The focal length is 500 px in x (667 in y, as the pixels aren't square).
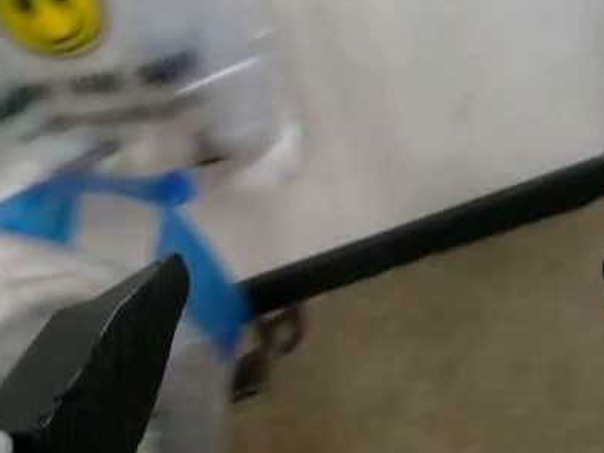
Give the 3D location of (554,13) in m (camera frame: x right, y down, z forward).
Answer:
(0.239, -0.151, 0.459)

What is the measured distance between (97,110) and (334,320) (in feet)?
1.040

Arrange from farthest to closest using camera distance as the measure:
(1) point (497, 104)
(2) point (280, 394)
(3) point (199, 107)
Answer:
(2) point (280, 394), (1) point (497, 104), (3) point (199, 107)

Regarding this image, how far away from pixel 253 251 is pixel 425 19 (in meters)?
0.286

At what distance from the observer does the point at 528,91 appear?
0.504 m

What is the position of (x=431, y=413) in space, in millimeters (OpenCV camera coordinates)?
(140, 152, 519)

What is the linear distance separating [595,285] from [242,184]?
398 mm

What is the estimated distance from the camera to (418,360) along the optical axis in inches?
21.92

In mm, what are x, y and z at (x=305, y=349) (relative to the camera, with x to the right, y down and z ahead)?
(5, 115, 612)

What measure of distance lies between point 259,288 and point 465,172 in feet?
0.905

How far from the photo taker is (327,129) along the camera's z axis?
51.8cm

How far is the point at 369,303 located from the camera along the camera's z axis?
0.615 meters

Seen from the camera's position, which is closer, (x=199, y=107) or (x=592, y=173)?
(x=199, y=107)

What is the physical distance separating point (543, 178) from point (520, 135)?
0.066 m

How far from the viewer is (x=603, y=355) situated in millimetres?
489

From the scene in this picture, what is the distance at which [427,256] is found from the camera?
62.1 centimetres

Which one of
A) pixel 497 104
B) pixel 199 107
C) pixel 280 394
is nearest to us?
pixel 199 107

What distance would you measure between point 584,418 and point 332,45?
37.0cm

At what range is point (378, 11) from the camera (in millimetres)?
454

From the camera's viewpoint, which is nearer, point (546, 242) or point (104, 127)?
point (104, 127)

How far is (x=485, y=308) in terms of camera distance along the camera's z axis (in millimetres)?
561

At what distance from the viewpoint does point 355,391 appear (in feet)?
1.841

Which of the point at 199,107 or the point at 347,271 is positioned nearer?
the point at 199,107
